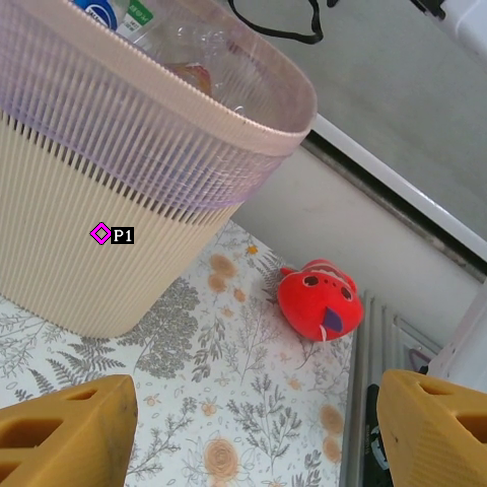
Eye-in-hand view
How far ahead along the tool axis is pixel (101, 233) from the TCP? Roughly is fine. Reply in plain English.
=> Pixel (101, 233) lies ahead of the gripper tips, along the gripper axis, by 222mm.
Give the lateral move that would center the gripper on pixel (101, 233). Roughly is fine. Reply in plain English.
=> Laterally, pixel (101, 233) lies away from the gripper tips by 123mm to the left.
